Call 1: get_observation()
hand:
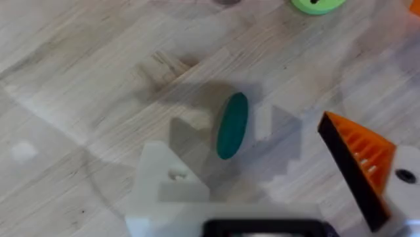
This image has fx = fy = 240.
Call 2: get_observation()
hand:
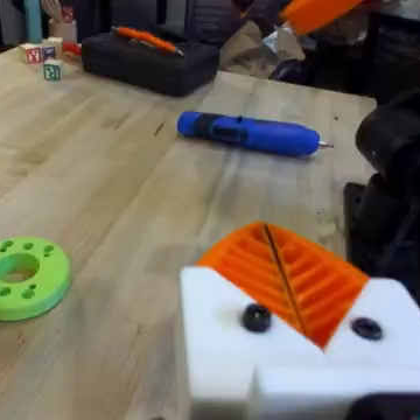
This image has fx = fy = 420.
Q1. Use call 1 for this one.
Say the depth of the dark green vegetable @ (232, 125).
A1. The dark green vegetable @ (232, 125) appears at a camera distance of 0.310 m.

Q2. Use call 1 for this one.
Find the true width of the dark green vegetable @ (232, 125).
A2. To grasp the dark green vegetable @ (232, 125), the gripper must open about 0.038 m.

